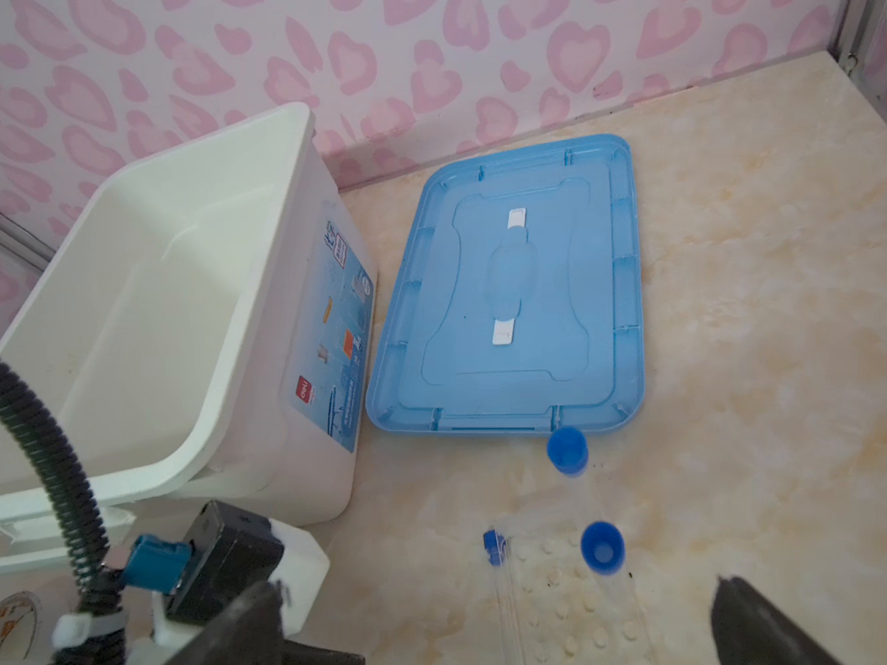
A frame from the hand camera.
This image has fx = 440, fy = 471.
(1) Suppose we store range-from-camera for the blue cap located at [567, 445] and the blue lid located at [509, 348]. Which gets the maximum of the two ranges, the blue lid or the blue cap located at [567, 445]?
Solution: the blue lid
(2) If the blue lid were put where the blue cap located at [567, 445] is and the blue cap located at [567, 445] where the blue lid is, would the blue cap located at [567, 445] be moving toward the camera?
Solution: no
